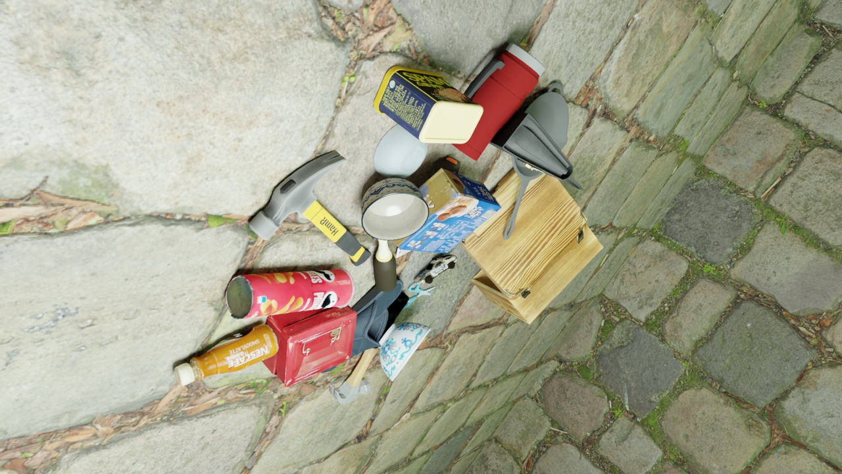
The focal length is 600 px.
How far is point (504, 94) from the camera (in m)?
1.020
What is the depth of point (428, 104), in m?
0.890
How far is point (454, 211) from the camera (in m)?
1.115
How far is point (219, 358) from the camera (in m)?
0.973
